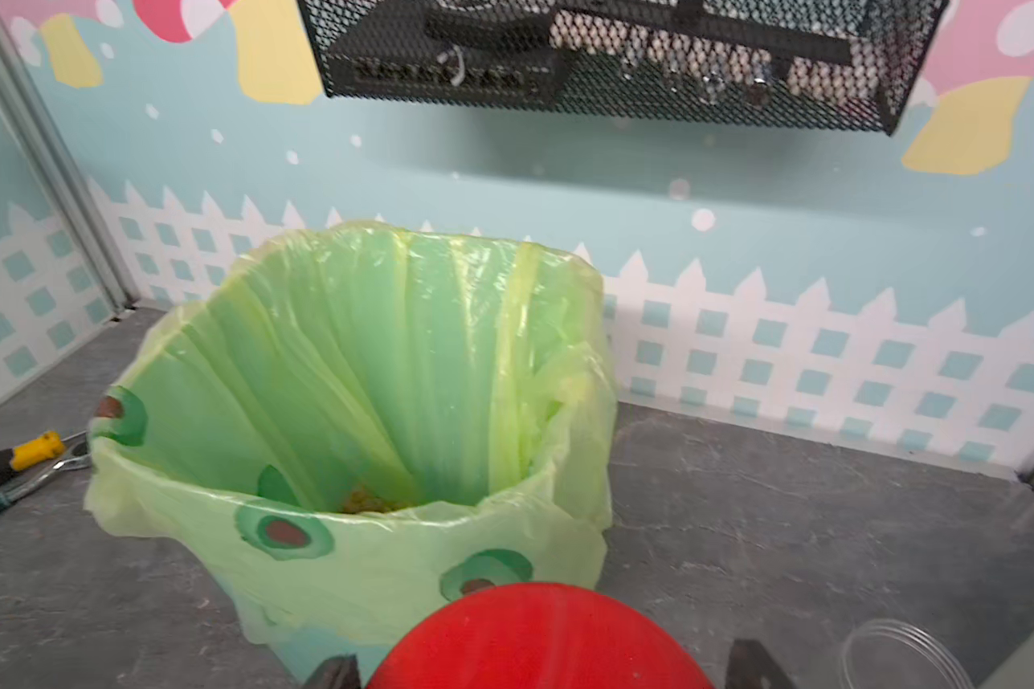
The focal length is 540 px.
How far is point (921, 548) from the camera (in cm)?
49.9
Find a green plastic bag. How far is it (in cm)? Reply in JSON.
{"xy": [389, 363], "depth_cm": 38.9}
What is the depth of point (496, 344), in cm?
35.7
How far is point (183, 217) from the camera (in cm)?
71.8
